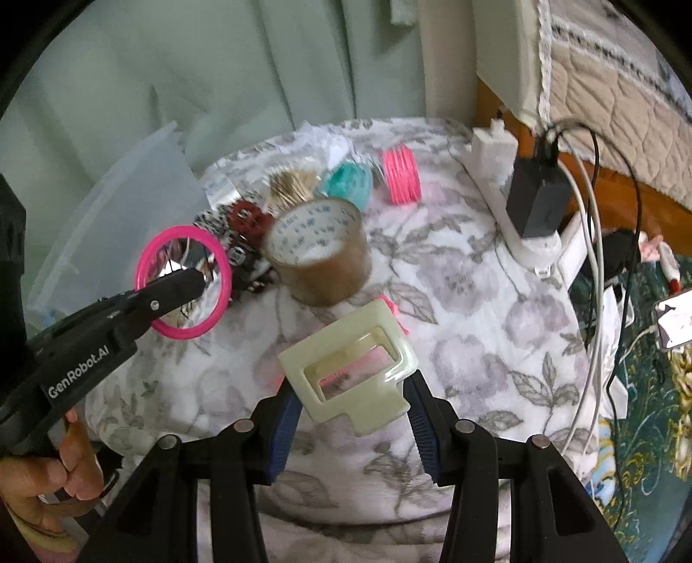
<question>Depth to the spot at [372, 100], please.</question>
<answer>Around 363mm.</answer>
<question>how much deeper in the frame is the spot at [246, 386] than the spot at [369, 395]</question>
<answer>The spot at [246, 386] is 106mm farther back.</answer>
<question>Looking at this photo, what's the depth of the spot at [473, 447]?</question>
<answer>Roughly 64mm from the viewpoint.</answer>
